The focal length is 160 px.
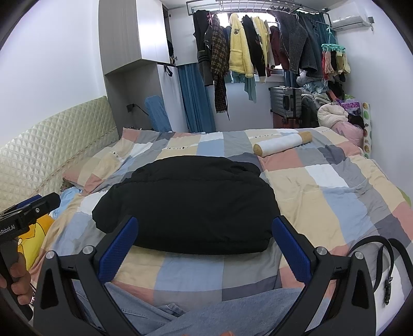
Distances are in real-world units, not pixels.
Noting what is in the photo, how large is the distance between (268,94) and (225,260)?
2.522 metres

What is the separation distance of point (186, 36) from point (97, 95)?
153.2cm

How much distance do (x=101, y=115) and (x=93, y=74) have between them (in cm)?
48.5

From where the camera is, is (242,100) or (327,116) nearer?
(327,116)

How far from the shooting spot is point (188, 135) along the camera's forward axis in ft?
4.039

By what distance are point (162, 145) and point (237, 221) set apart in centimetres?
89.1

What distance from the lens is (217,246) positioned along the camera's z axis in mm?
329

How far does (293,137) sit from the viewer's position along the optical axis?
30.79 inches

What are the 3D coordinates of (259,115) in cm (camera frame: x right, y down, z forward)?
(90.3, -90.5, 239.9)

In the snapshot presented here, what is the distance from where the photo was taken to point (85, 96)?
3.396 feet

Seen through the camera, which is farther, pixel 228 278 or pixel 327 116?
pixel 327 116

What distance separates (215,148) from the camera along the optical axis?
93.7cm

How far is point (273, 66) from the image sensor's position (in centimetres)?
139.6

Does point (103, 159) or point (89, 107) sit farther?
point (89, 107)

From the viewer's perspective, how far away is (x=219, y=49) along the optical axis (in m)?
1.117

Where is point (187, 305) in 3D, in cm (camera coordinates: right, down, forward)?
(-3.8, 30.4, 26.0)

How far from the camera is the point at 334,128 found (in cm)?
131.5
